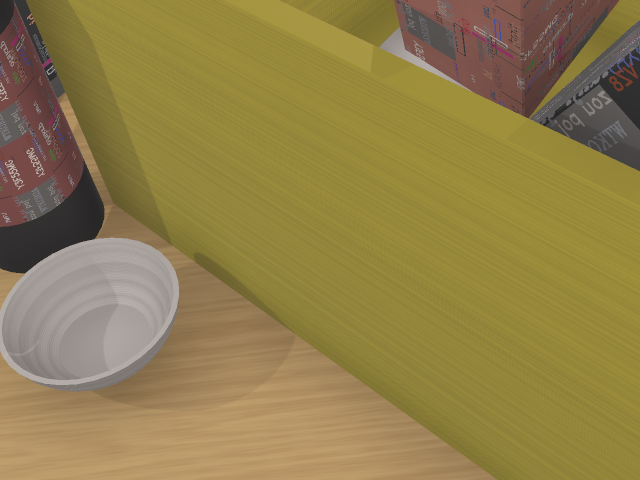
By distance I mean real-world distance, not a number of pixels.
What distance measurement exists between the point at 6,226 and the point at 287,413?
196 millimetres

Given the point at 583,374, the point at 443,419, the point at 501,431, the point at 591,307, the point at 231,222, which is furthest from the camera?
the point at 231,222

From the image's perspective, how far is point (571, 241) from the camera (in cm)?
34.5

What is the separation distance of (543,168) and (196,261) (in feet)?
1.075

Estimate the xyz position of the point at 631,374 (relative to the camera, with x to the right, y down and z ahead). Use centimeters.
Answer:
(10.3, 4.5, 36.7)

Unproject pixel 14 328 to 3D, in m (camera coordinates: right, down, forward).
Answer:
(-0.161, 0.047, 0.585)

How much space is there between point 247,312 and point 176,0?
0.207m

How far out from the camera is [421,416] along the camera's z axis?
0.525 meters

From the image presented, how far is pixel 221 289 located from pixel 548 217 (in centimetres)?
29.7

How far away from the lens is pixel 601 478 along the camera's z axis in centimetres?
42.9

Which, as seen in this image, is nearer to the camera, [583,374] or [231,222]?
[583,374]

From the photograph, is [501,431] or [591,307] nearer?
[591,307]

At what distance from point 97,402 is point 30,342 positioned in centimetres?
5.1

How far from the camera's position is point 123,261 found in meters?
0.609

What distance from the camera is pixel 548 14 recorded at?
40.2cm

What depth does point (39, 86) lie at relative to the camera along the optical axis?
0.585 m

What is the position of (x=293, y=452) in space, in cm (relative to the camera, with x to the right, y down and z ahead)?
(-1.3, 10.2, 53.3)

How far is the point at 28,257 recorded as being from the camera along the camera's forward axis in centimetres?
63.6

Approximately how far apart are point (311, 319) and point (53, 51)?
19.7 cm

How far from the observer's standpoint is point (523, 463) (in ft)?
1.553

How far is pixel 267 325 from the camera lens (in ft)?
1.934

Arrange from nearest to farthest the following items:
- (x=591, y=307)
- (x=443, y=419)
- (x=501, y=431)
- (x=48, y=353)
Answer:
(x=591, y=307)
(x=501, y=431)
(x=443, y=419)
(x=48, y=353)
